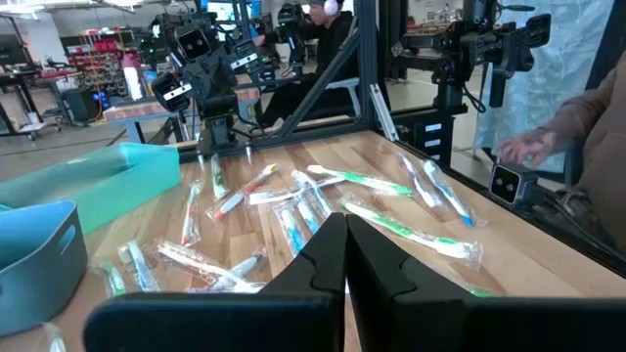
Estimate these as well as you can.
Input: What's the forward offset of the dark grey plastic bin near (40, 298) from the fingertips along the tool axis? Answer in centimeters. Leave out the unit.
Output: 15.2
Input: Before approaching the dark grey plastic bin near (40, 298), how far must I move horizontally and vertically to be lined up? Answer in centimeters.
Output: 28.0 to the left, then 16.1 down
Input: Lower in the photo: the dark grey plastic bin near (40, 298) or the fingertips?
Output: the dark grey plastic bin near (40, 298)
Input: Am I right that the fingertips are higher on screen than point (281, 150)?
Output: no
